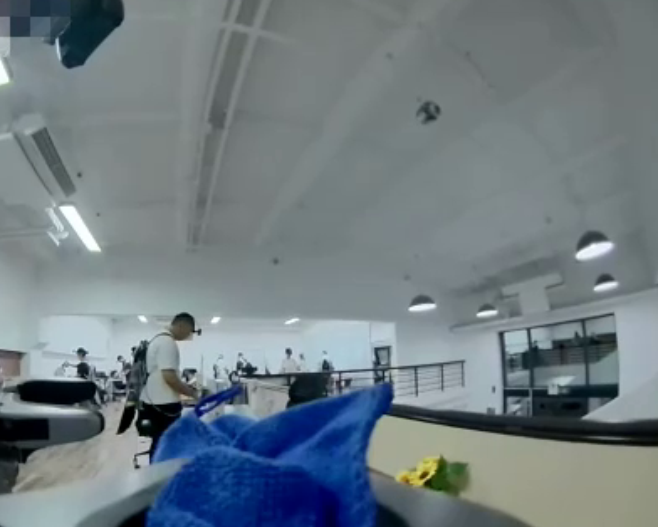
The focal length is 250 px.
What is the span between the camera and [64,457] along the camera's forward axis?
133.2 cm

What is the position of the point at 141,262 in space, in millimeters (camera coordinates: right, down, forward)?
(-3123, -162, 3598)

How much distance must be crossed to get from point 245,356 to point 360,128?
417.2 centimetres

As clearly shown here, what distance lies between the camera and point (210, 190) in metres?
3.000

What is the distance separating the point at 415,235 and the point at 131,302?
5.157 m

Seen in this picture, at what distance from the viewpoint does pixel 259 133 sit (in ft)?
8.607

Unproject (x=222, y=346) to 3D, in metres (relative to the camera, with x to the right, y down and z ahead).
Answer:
(-2.002, 1.559, 4.363)

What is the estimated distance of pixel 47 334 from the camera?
8.204 feet

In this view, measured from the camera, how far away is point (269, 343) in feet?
15.824

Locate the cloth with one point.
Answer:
(264,507)

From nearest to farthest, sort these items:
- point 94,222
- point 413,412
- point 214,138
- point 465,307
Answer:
point 413,412, point 214,138, point 94,222, point 465,307

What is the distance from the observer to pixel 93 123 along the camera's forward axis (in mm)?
1663

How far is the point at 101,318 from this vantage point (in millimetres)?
3228

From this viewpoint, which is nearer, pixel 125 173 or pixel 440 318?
pixel 125 173

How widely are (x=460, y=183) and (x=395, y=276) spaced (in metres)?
2.550

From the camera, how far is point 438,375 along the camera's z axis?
20.562 ft

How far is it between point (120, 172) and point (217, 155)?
3.857ft

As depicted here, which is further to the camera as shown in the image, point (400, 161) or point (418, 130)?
point (400, 161)
